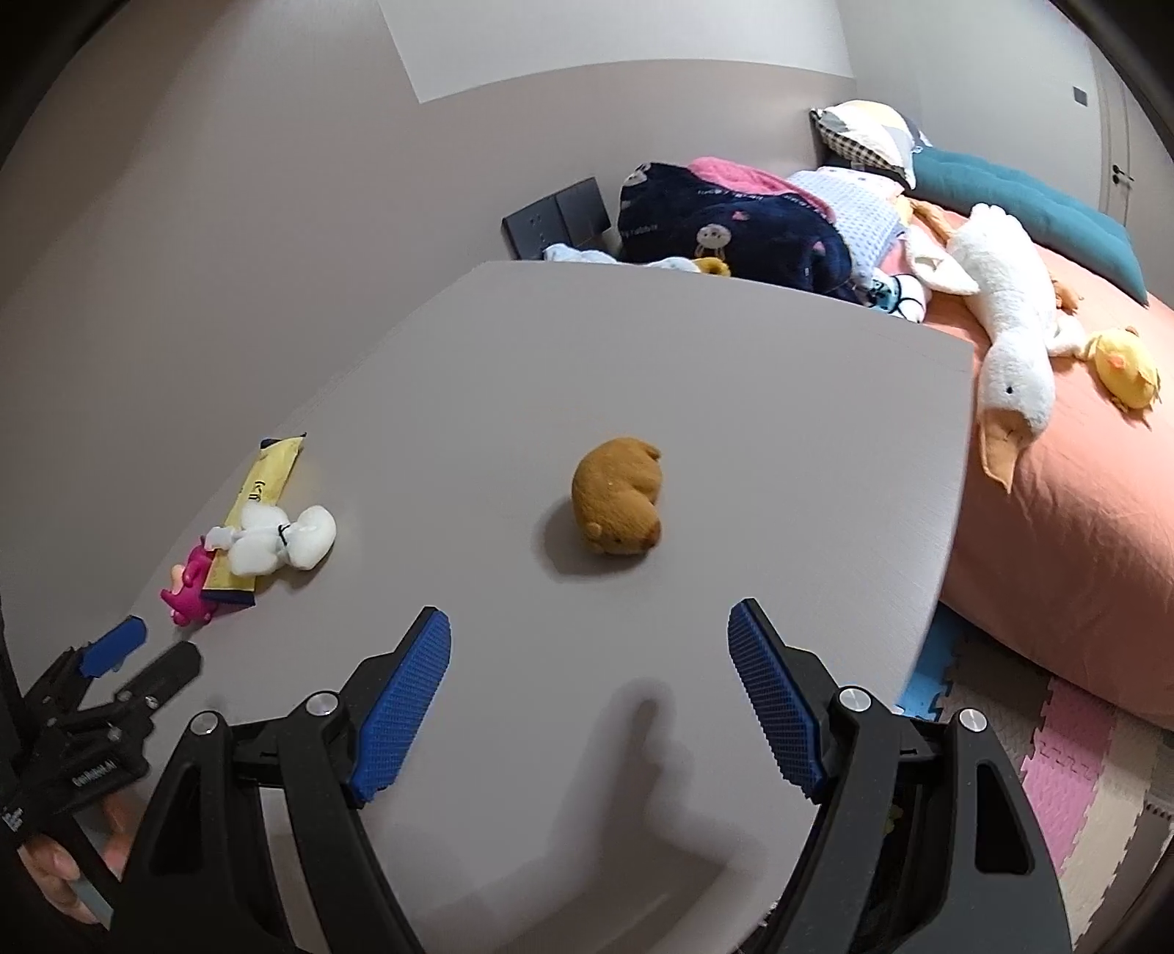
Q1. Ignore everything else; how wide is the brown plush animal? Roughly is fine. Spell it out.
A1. Three centimetres

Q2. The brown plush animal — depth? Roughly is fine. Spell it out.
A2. Seventeen centimetres

